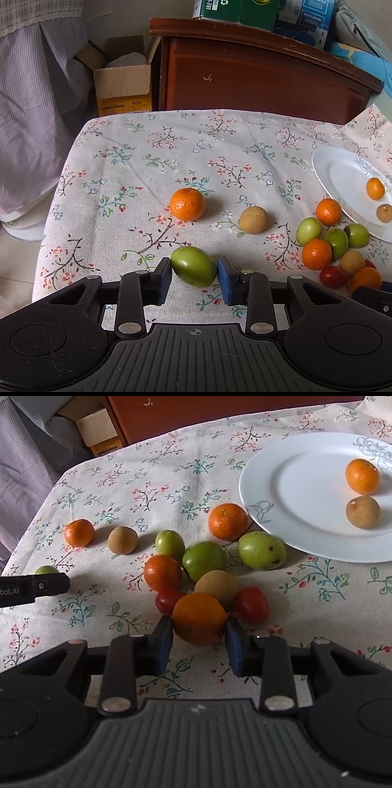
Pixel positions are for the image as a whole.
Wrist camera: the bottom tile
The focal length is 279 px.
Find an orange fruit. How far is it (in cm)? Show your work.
Position in the image: (198, 617)
Opposite edges: (193, 644), (204, 594)
Apparent size = √((204 − 193)² + (644 − 594)²) = 51 px
Real size ≈ 2.7 cm
Depth = focal length × real size / apparent size = 279 × 2.7 / 51 = 14.8 cm
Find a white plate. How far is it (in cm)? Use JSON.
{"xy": [279, 534], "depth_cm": 20.6}
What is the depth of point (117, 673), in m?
0.070
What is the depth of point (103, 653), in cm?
9.0
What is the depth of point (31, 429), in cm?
47.5
